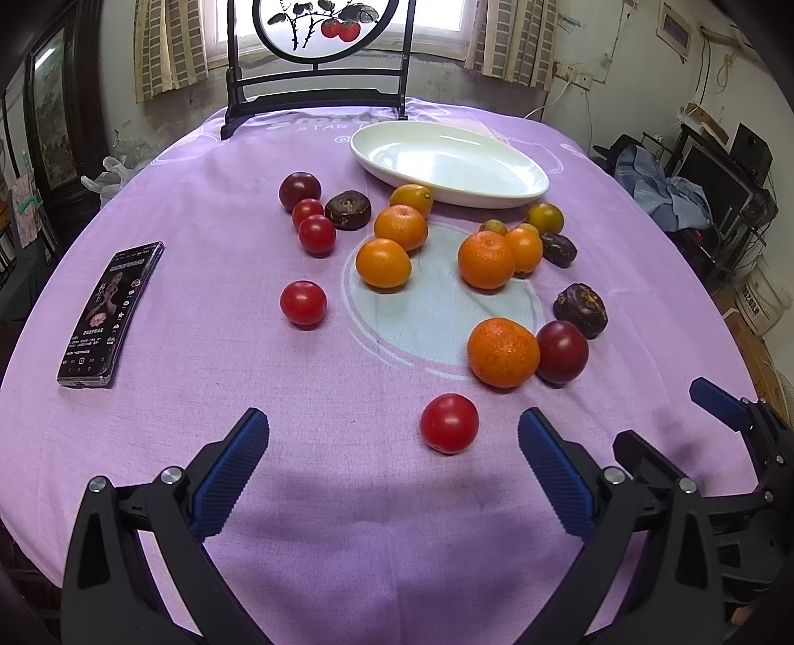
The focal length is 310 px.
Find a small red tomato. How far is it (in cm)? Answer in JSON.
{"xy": [449, 422], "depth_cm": 14.0}
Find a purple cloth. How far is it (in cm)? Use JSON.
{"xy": [148, 308], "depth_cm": 19.2}
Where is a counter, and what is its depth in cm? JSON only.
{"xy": [347, 520], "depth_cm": 12.7}
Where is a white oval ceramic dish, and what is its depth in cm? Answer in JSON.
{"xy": [449, 164], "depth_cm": 36.1}
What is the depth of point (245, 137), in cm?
41.0
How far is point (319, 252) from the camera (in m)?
0.23
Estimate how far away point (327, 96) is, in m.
0.47
